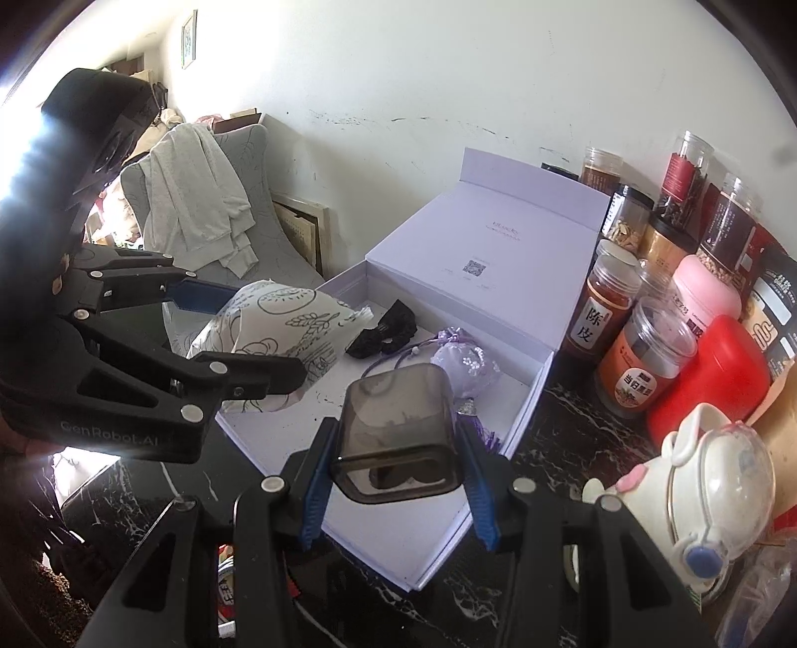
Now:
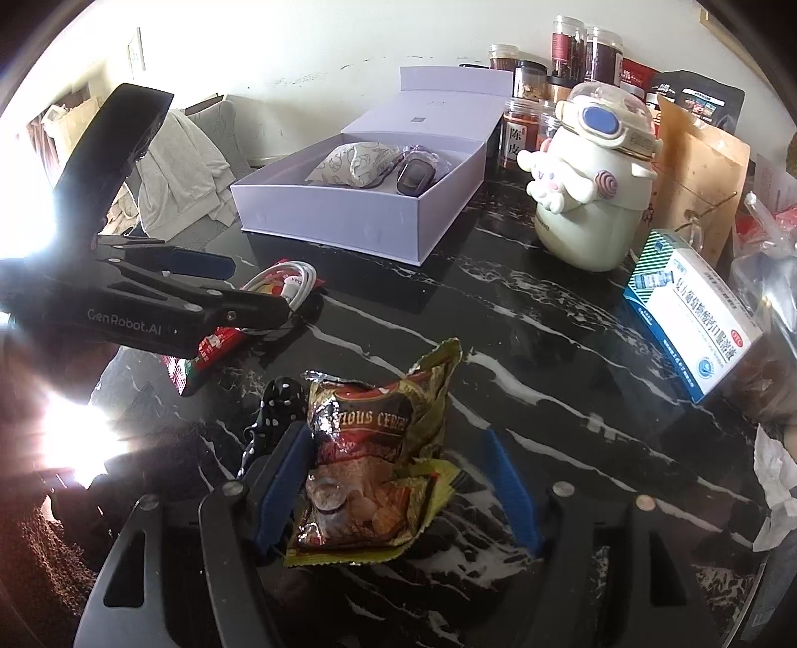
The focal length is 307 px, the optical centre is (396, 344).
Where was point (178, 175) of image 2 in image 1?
[191, 208]
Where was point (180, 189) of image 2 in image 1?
[191, 226]
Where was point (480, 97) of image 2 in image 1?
[563, 225]
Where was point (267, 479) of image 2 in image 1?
on the gripper
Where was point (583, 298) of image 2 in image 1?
[566, 628]
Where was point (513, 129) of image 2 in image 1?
[594, 309]
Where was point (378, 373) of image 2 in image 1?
out of view
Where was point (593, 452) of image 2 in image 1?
out of view
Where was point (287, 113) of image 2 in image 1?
[324, 157]
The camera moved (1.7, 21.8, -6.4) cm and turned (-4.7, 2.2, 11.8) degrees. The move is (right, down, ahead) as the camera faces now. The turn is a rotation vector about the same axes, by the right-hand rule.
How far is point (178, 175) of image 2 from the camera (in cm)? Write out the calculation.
Match in image 1: (191, 208)
Lens distortion: too large to triangulate
Depth ≈ 63.4 cm
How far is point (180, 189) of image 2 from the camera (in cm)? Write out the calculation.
Match in image 1: (191, 226)
Lens distortion: too large to triangulate
Depth ≈ 65.4 cm
